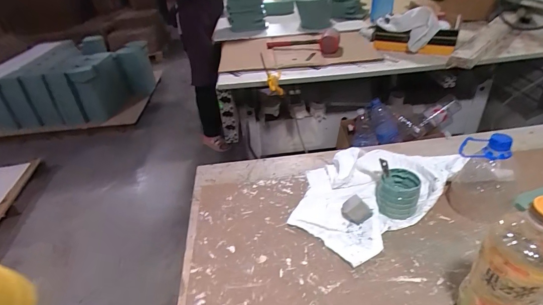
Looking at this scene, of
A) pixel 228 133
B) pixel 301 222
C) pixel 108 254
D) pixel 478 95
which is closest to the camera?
pixel 301 222

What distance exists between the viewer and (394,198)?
0.53m

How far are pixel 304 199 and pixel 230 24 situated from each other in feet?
5.70

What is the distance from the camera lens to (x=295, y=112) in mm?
1630

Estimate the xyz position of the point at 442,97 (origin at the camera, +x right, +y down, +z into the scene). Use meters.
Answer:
(0.810, -0.263, 1.538)

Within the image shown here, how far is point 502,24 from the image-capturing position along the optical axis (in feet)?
4.36

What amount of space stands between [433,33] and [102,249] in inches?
80.29

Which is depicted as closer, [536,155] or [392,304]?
[392,304]

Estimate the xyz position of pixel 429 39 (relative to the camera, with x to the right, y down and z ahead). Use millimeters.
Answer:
(586, -420, 1206)

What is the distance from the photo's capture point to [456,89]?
1.55 m

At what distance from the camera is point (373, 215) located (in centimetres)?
54.4

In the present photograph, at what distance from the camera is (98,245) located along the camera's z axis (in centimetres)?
198.6

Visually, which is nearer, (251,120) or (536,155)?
(536,155)

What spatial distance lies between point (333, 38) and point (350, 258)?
102.2cm

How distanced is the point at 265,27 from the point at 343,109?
59.2cm

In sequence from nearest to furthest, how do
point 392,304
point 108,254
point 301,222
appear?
point 392,304 < point 301,222 < point 108,254

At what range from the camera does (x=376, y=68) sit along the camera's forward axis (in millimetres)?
1189

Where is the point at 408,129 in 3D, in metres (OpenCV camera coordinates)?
(0.659, -0.109, 1.560)

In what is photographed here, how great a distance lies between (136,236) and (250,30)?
55.60 inches

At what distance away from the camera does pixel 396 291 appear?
0.45 m

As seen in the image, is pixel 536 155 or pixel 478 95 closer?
pixel 536 155

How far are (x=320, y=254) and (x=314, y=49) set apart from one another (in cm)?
103.6

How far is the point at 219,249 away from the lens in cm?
53.7
